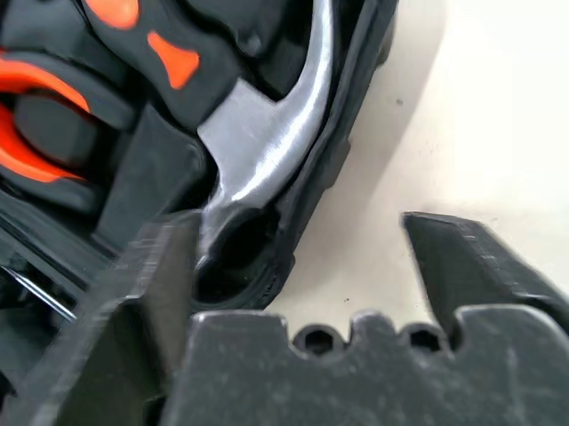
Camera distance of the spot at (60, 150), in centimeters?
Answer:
The camera is 13.8 centimeters from the spot at (60, 150).
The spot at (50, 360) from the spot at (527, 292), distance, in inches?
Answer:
roughly 3.2 inches
